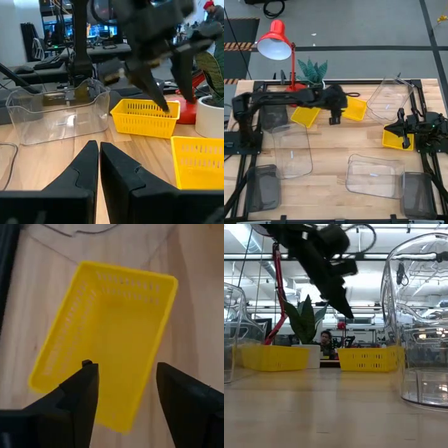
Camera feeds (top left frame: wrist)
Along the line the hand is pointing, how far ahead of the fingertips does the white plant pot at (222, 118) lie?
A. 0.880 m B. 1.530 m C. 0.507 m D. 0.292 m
D. 0.292 m
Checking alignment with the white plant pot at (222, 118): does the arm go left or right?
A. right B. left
A. right
